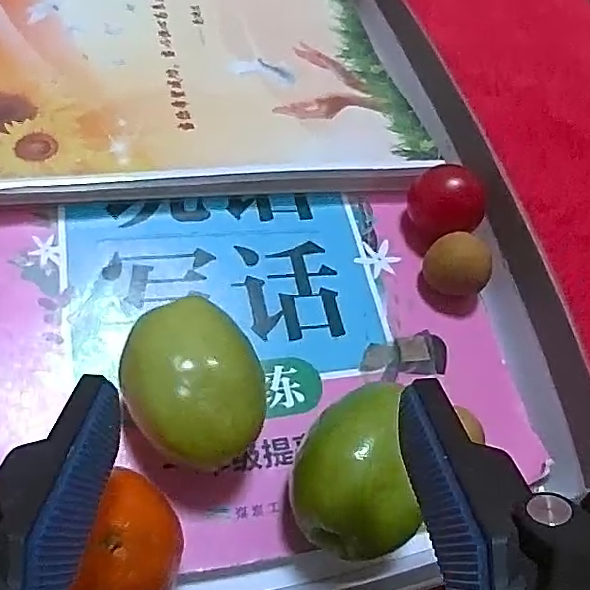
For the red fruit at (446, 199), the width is 3.3 centimetres.
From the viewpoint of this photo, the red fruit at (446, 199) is 23.7 centimetres away.
